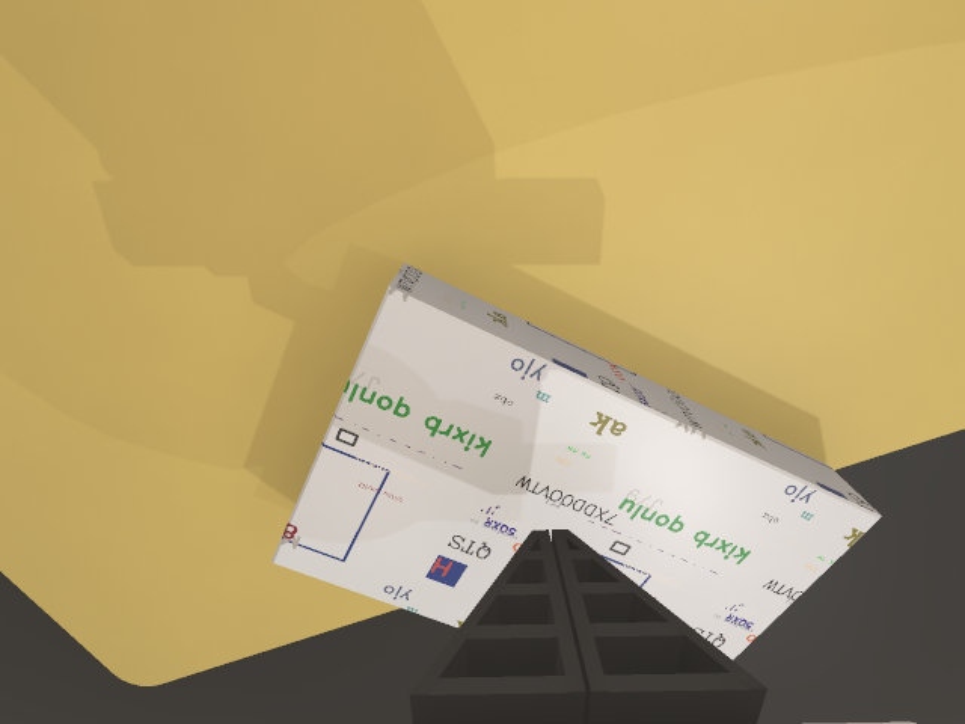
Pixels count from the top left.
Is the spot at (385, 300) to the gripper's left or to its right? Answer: left
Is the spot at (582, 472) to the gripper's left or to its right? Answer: right
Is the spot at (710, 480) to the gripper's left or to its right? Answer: right
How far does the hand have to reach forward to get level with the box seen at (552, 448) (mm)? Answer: 17 millimeters
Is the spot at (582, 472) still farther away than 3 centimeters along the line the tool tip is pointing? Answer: no
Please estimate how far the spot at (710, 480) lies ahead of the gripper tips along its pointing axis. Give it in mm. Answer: 17 millimeters
